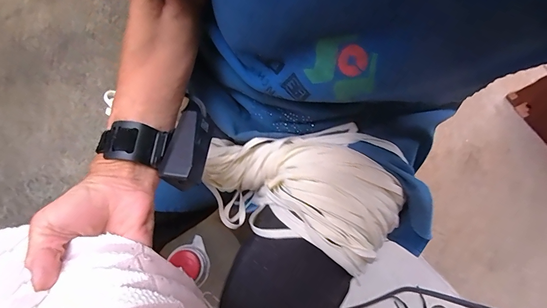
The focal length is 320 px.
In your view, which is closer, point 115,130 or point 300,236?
point 115,130

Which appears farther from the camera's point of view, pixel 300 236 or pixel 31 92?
pixel 31 92

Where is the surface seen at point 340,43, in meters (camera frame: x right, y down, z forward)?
(0.055, -0.091, 0.264)

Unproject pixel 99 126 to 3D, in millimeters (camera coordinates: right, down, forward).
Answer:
(-438, -70, 809)

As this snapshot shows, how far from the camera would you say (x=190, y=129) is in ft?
0.95

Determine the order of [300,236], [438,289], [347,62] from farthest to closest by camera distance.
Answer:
[438,289] → [300,236] → [347,62]

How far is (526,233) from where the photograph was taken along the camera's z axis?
2.632ft

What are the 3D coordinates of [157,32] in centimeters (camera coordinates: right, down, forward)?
(-10.7, -11.2, 29.8)

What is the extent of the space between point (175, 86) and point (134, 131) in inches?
2.41

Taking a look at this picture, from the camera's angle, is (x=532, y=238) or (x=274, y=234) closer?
(x=274, y=234)

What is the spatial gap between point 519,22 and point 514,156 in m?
0.82

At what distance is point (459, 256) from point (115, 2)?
112.2 centimetres

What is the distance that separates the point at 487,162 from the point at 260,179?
71.5 centimetres

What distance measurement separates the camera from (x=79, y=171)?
2.565ft

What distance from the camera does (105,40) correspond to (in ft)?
2.86

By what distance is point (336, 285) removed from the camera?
13.44 inches

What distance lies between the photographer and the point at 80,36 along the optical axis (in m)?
0.86

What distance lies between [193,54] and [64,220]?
188 millimetres

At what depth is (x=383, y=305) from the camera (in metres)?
0.74

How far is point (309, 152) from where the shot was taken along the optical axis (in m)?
0.36

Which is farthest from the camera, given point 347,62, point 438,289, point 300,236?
point 438,289

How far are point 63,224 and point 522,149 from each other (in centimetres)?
101.5

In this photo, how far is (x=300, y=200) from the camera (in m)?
0.35
